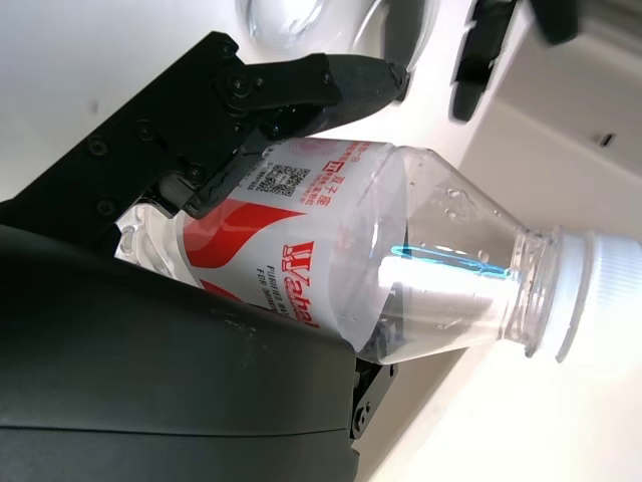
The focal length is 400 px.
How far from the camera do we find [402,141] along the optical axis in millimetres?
523

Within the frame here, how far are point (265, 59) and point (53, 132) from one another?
12.3cm

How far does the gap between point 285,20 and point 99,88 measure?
10.6 centimetres

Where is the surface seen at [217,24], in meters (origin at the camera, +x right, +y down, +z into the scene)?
(-0.057, -0.111, 0.200)

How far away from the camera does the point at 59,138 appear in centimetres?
17.4

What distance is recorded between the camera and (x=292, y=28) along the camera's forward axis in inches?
9.00

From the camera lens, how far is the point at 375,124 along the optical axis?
42.8 cm

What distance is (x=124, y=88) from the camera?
0.18 m

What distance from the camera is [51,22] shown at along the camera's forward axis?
146mm

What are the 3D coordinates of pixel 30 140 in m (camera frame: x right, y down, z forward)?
(-0.127, -0.043, 0.165)

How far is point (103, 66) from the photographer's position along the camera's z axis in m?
0.17

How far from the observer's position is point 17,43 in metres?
0.14

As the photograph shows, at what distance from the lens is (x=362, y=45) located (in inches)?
11.75

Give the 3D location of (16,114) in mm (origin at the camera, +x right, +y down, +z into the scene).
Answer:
(-125, -51, 156)
